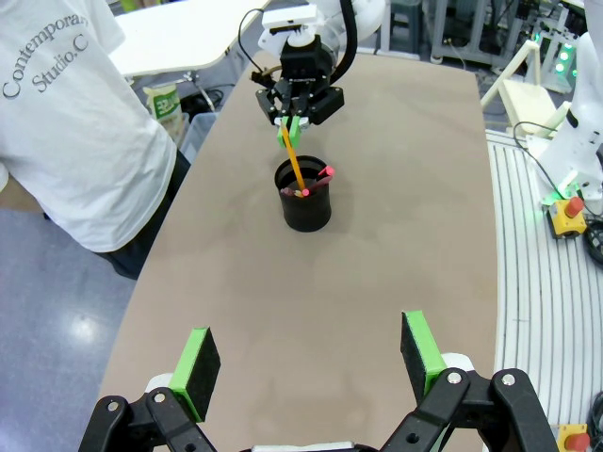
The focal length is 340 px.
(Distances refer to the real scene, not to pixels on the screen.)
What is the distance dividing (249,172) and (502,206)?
0.58 metres

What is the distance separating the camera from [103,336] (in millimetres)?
1480

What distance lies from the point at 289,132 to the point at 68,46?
43.7 cm

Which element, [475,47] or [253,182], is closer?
[253,182]

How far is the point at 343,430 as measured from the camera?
16.38 inches

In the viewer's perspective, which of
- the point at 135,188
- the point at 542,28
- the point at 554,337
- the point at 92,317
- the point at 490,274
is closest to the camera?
the point at 490,274

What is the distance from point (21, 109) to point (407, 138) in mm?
725

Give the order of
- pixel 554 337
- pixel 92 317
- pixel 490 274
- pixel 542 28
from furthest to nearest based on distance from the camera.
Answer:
1. pixel 542 28
2. pixel 92 317
3. pixel 554 337
4. pixel 490 274

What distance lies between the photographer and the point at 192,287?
544 mm

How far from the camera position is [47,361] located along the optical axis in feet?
4.69

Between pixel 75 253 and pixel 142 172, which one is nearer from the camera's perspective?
pixel 142 172

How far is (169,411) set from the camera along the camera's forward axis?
0.09 meters

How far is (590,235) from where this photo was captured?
62.4 centimetres

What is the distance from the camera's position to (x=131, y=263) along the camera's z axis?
2.730 ft

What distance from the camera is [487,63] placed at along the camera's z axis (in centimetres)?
206.4

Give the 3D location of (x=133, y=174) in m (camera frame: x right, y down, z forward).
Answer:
(-0.370, -0.126, 0.675)

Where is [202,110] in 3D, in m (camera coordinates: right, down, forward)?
(-0.697, -0.842, 2.188)

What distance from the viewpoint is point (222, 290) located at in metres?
0.54

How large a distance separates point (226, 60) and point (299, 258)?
248.7 centimetres

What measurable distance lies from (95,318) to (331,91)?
1692 millimetres

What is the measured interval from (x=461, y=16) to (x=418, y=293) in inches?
106.17

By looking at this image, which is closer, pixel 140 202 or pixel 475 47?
pixel 140 202

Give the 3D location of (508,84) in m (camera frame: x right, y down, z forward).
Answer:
(0.773, -0.559, 1.041)
